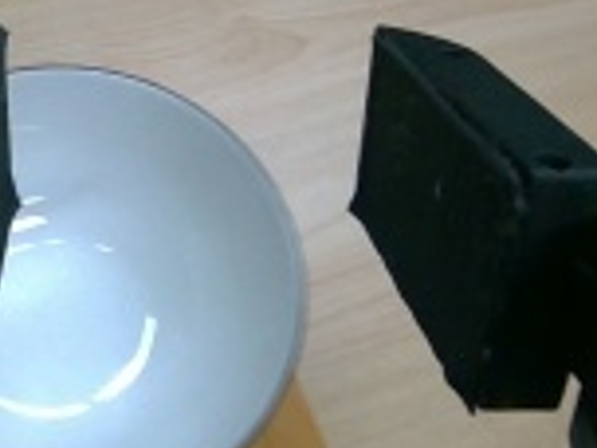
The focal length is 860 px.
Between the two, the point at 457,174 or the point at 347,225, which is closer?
the point at 457,174

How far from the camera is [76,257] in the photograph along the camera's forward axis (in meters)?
0.233

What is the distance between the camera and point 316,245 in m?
0.307

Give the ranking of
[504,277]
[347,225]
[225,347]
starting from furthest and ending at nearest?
[347,225] > [225,347] > [504,277]

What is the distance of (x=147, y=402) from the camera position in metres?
0.214

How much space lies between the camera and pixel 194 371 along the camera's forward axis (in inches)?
8.50

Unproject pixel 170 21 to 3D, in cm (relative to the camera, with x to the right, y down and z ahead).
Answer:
(-5.1, -8.0, 33.0)

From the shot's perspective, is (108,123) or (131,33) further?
(131,33)

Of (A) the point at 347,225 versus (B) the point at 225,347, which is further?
(A) the point at 347,225

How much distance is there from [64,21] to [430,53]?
0.788 ft

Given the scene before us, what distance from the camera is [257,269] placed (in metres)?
0.219

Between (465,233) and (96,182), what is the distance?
6.16 inches

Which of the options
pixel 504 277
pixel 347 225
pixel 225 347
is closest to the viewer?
pixel 504 277

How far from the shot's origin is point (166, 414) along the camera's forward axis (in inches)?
8.25

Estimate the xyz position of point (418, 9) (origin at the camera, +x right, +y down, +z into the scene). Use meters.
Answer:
(0.050, -0.092, 0.372)

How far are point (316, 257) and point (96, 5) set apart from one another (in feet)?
0.423

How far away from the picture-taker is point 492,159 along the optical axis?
8.7 centimetres

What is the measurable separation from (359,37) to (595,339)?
282 millimetres

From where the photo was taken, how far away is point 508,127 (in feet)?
0.294

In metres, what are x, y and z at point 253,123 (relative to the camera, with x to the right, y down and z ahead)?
(-0.018, -0.038, 0.321)

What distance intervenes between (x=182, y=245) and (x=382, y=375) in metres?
0.097

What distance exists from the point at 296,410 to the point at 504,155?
202mm

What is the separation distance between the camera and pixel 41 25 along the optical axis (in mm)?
310
